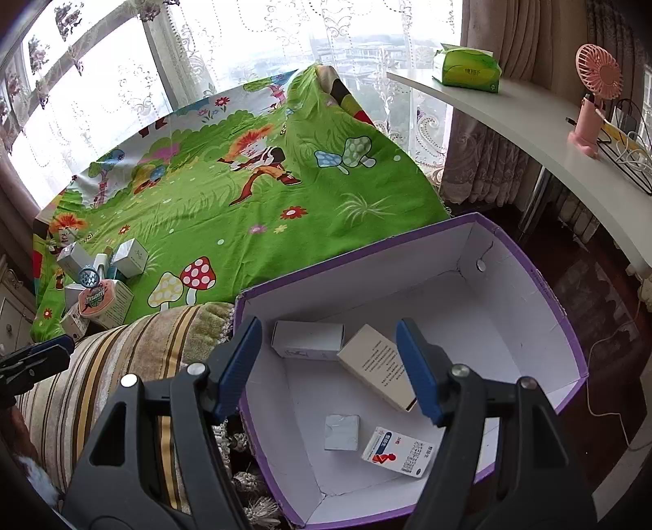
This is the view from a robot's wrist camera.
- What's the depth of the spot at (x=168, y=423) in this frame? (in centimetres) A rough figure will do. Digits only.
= 12
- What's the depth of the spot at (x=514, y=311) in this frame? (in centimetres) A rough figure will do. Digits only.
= 24
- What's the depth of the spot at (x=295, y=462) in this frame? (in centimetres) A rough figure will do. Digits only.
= 19
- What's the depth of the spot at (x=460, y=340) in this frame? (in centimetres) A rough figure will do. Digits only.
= 28
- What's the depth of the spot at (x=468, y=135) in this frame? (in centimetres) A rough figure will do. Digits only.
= 75
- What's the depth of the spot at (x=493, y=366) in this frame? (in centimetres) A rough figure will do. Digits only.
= 25
